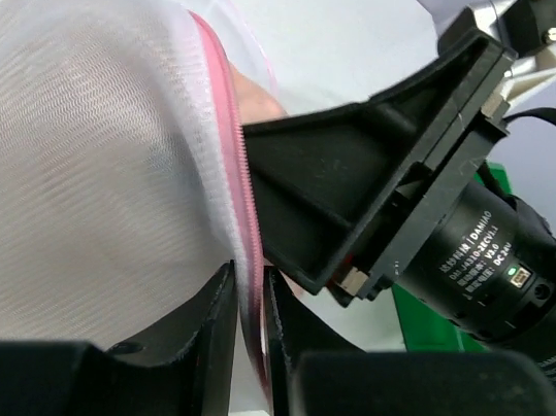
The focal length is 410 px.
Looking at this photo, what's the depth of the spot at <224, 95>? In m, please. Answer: 0.128 m
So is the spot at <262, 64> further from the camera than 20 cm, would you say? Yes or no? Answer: Yes
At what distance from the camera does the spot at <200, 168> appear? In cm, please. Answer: 13.1 cm
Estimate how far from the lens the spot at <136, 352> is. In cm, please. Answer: 6.8 cm
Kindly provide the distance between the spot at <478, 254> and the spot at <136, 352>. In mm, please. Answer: 133 mm
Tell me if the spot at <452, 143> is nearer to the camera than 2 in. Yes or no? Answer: No
